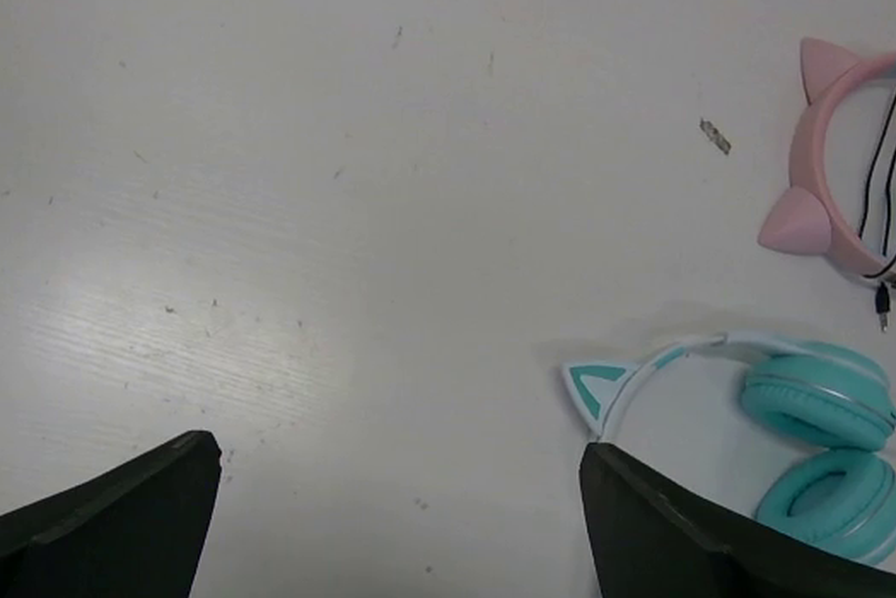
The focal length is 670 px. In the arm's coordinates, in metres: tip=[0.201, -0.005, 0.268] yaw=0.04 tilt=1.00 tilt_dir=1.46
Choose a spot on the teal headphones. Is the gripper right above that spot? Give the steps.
Teal headphones: at (816, 393)
Going straight down, the gripper lands at: (312, 446)
Offset right in the picture ≈ 0.301 m
Offset up in the picture ≈ 0.036 m
Picture right, in the arm's axes = (cos(yaw), sin(yaw)) = (cos(0.04), sin(0.04)) = (0.999, 0.040)
Picture up, in the arm's axes = (-sin(yaw), cos(yaw)) = (-0.040, 0.999)
Move = offset right * picture right + offset up * picture up = 0.301 * (0.999, 0.040) + 0.036 * (-0.040, 0.999) = (0.299, 0.048) m
New position = tip + move = (0.201, -0.005) + (0.299, 0.048) = (0.500, 0.043) m
Distance to move = sqrt(0.299^2 + 0.048^2) = 0.303 m
Lined up (within 0.02 m)? 0.303 >= 0.02, so no
